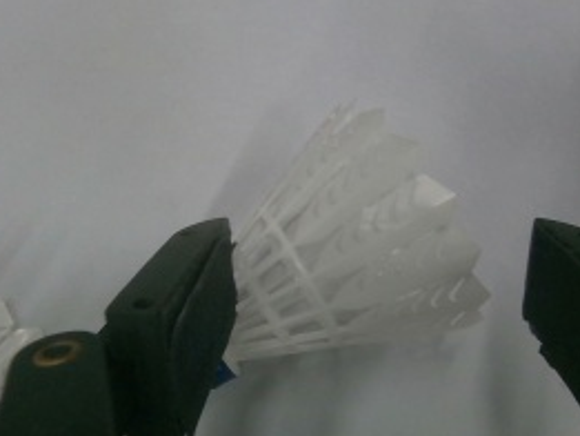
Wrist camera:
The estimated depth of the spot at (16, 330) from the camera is 0.130 m.
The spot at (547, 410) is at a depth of 0.129 m.
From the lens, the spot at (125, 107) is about 0.161 m away.
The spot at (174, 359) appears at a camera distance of 0.068 m.
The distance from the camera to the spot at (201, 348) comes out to 0.077 m.
